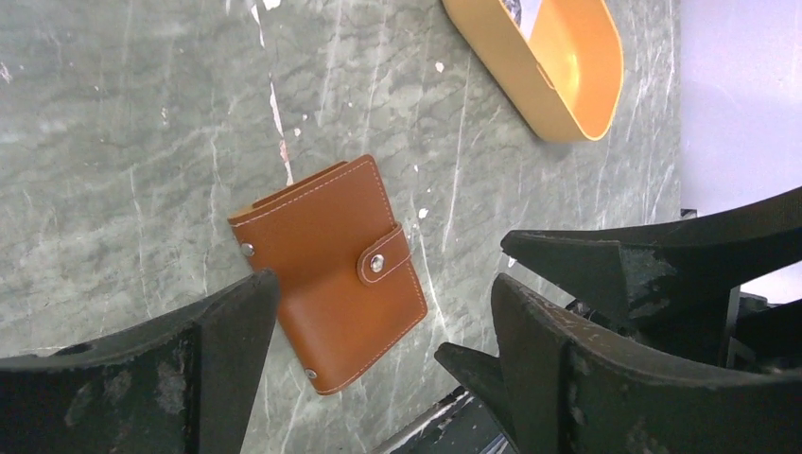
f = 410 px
Along the line the hand is pointing, how far ahead of the fingertips does the wallet seen at (319, 232) lie? Roughly is fine. Spell it out.
Answer:
Four centimetres.
Please check if the fingers are aligned to the wallet seen at (319, 232) within 3 centimetres. Yes or no?
Answer:
No.
Tell the distance of the fingers tips to the orange tray seen at (564, 75). Roughly is fine. Spell it out.
Answer:
Twenty-nine centimetres.
